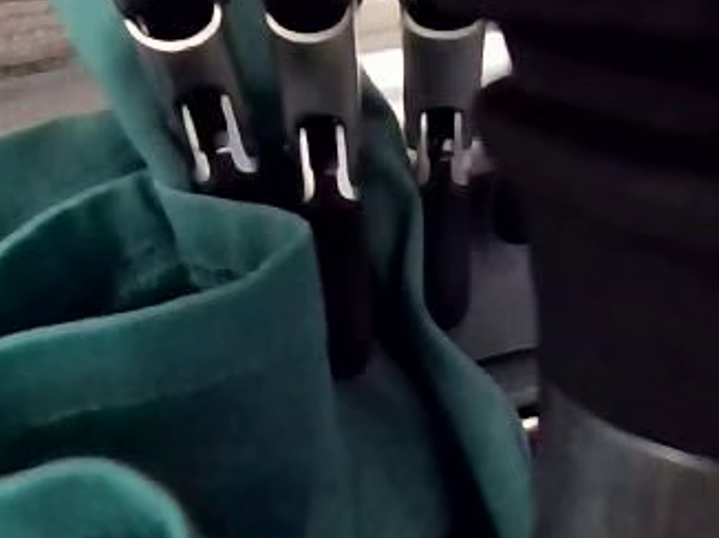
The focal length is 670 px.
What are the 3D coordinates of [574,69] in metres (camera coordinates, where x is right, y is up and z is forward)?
(0.019, 0.018, 0.058)

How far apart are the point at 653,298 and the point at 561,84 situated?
2.2cm

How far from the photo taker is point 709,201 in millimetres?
55

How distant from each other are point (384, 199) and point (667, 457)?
0.204 ft

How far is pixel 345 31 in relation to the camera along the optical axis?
102 mm

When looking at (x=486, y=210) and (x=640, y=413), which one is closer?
(x=640, y=413)

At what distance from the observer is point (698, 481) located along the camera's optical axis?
0.238ft

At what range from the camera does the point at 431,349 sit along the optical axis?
0.118 m

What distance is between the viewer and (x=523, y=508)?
0.106 meters

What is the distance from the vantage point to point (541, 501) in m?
0.087

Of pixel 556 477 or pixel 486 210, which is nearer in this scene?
pixel 556 477

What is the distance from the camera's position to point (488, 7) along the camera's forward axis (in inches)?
2.42

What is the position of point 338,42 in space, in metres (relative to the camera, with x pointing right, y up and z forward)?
(-0.003, 0.035, 0.102)

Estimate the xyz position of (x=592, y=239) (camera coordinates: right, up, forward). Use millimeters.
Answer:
(22, 3, 63)

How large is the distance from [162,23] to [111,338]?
0.046 metres

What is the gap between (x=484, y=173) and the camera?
119 mm

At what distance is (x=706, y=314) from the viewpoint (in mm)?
61

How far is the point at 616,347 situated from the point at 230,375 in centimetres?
4.9

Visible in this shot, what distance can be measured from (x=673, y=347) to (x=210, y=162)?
0.075 m
